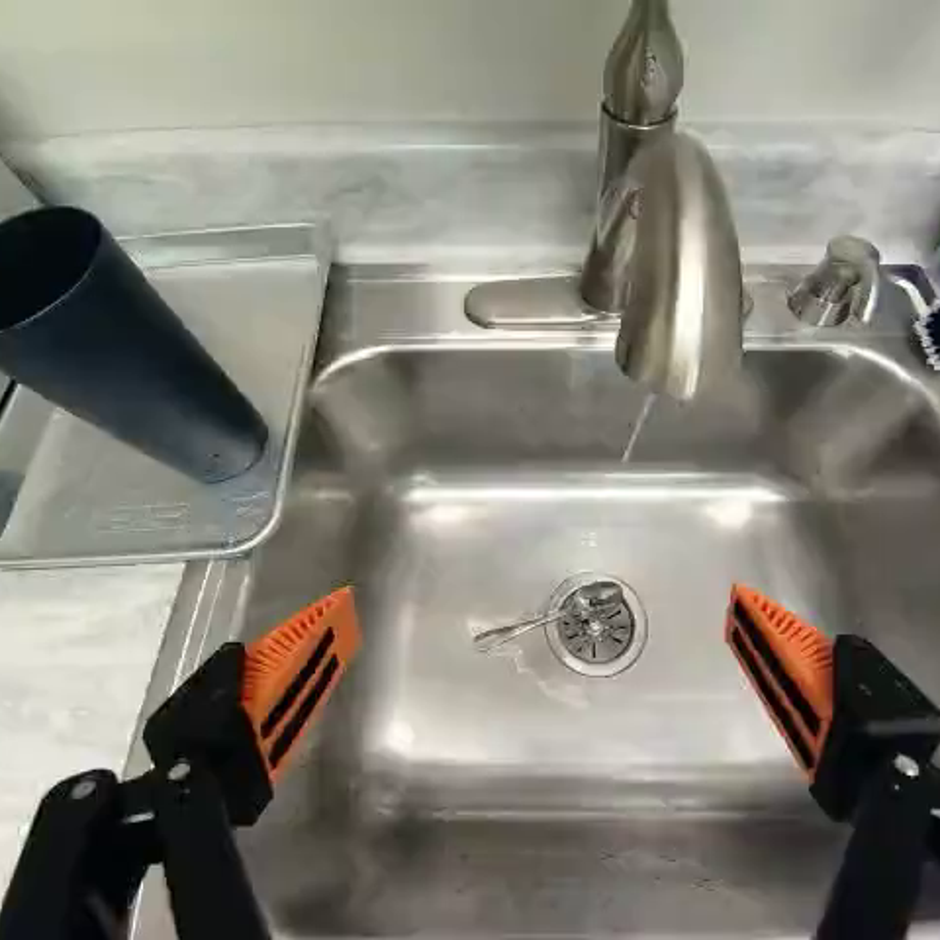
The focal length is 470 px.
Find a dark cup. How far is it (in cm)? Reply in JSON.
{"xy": [85, 331], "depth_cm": 21.8}
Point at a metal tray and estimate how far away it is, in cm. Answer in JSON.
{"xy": [59, 494], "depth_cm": 35.0}
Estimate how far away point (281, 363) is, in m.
0.39
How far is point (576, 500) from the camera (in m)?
0.57
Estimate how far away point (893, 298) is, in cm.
43.8
